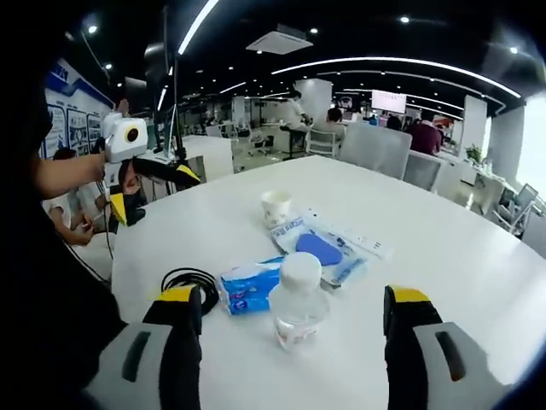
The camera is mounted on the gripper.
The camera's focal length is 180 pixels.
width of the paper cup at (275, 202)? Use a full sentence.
Width-wise, the paper cup at (275, 202) comes in at 6.3 centimetres.
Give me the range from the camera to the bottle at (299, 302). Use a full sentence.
From where the picture was taken, the bottle at (299, 302) is about 14.0 centimetres away.
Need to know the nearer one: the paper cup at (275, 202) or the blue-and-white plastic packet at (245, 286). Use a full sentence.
When the paper cup at (275, 202) and the blue-and-white plastic packet at (245, 286) are compared by distance to the camera, the closer is the blue-and-white plastic packet.
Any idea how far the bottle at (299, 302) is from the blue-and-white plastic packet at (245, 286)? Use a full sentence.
The straight-line distance between the bottle at (299, 302) and the blue-and-white plastic packet at (245, 286) is 16.8 centimetres.
